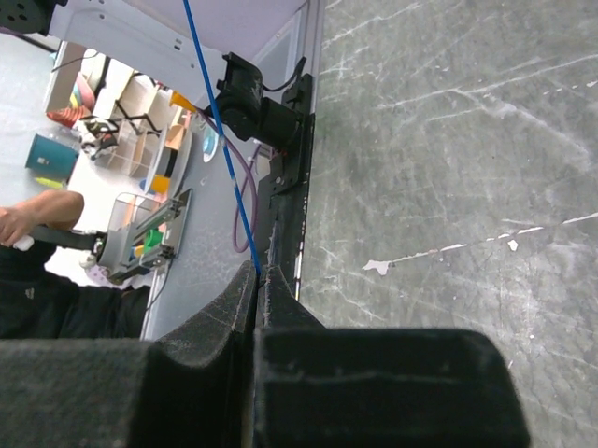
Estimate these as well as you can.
Operator: Can you see whether point (169, 111) or point (170, 249) is farther from the camera? Reply in plain English.
Robot: Point (169, 111), it's more distant.
Operator: From the camera, how far is point (488, 311)? Reply in plain English.
Robot: It's roughly 31.0 cm from the lens.
Operator: how far away is point (585, 52) from the camera in this shot
Reply in plain English.
Robot: I'd say 31.4 cm.
Operator: I wonder if point (100, 240) is further away from the camera than point (35, 101). (Y/N)
Robot: N
Operator: Need depth of point (50, 55) from the camera. Reply in plain English.
Robot: That's 295.4 cm.
